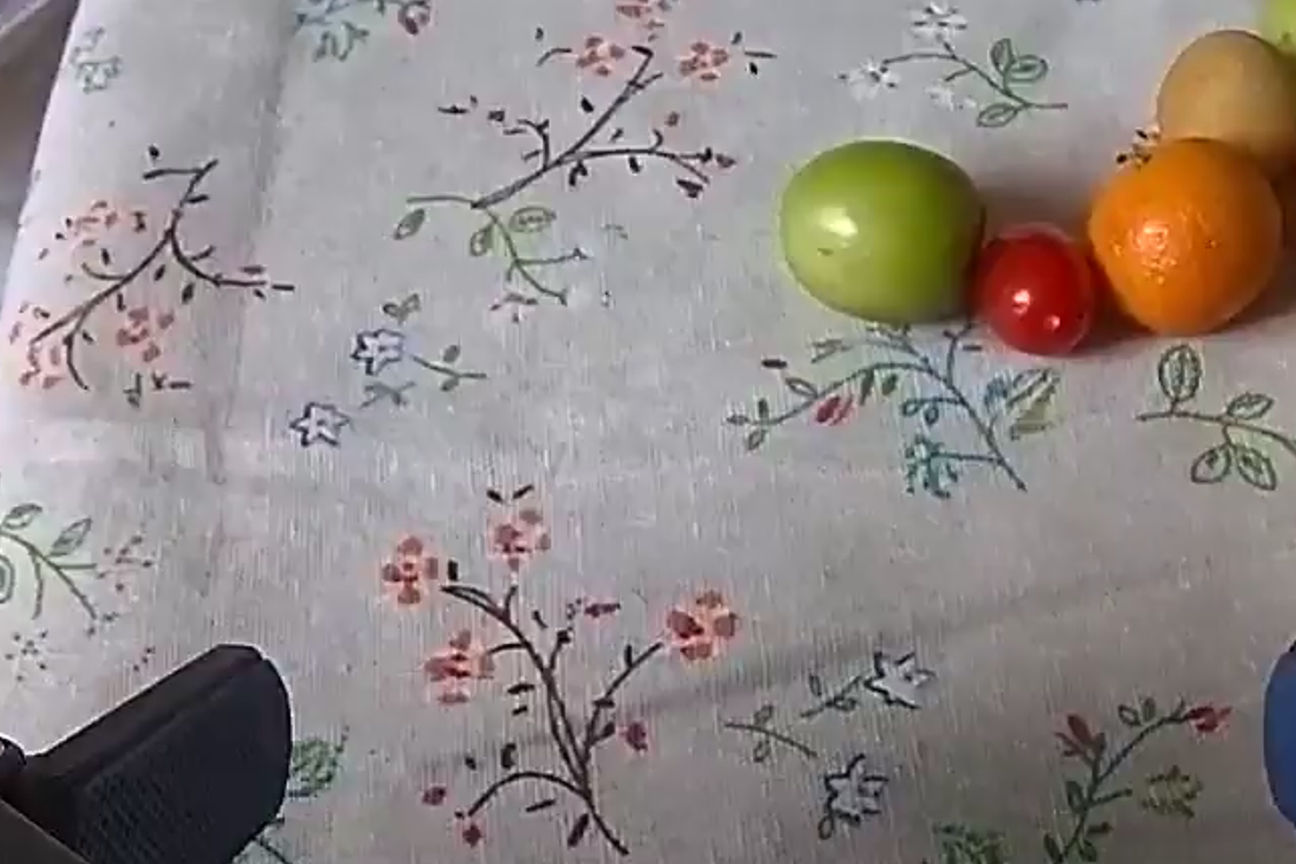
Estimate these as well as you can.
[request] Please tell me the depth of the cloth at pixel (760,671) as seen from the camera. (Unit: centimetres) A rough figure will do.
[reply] Around 21 cm.
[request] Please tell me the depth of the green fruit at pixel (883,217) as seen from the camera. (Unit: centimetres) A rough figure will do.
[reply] Around 23 cm.
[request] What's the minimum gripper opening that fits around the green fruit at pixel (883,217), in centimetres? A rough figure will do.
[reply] Around 3 cm.
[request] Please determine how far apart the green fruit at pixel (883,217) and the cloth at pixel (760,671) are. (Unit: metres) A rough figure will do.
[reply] Around 0.07 m.
